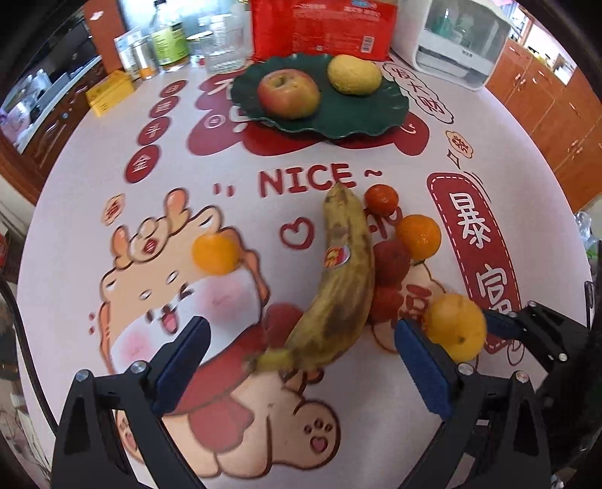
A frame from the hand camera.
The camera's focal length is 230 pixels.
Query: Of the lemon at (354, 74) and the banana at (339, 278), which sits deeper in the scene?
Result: the lemon
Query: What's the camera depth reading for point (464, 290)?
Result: 17.6 cm
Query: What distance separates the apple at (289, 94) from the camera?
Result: 18.9 cm
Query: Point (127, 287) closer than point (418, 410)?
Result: no
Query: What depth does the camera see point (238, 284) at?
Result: 17.4 cm
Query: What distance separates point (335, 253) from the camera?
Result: 14.9 cm
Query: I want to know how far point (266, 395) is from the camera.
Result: 14.5 cm
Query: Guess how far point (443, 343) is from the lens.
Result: 12.7 cm
